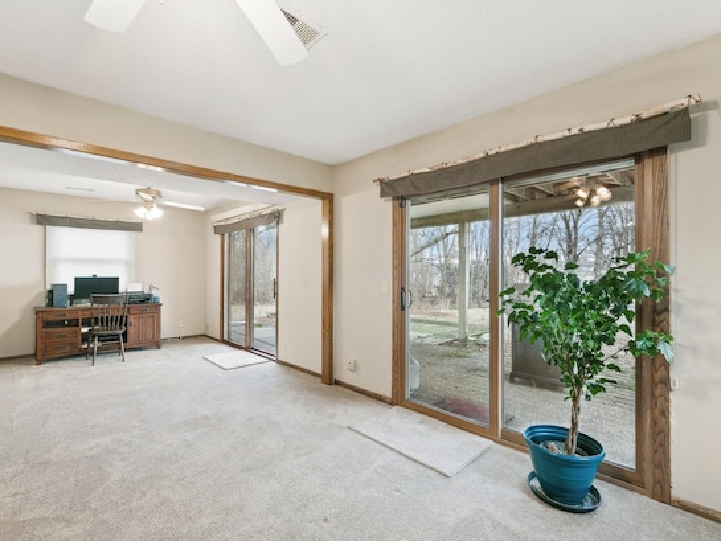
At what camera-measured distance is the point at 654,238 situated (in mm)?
2021

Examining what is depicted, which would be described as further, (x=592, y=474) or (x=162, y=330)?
(x=162, y=330)

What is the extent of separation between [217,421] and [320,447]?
3.33 ft

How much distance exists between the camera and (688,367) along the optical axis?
192 cm

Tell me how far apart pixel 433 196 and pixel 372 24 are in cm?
165

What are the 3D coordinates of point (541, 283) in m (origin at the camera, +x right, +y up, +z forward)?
(1.01, -0.07, 2.01)

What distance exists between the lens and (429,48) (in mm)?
1914

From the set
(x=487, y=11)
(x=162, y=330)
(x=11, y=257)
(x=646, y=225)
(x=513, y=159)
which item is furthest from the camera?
(x=162, y=330)

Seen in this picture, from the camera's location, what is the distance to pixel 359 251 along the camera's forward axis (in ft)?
12.2

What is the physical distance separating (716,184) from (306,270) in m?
3.66

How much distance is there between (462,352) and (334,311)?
1523mm

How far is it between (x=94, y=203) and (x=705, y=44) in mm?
7151

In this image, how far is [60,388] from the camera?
12.3 ft

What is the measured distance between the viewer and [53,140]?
7.47 feet

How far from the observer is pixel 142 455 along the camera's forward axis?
2.41 metres

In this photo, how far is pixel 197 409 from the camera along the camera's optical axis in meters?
3.23

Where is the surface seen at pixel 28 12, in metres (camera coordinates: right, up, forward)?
(-1.55, 1.20, 1.62)

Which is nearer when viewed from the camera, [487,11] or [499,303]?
[487,11]

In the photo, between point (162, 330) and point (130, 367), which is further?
point (162, 330)

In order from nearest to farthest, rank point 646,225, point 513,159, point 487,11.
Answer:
point 487,11
point 646,225
point 513,159

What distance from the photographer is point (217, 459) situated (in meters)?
2.38

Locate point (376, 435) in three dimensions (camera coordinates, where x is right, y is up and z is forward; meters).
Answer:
(0.12, -1.26, 2.73)

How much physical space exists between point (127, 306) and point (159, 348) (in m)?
0.87
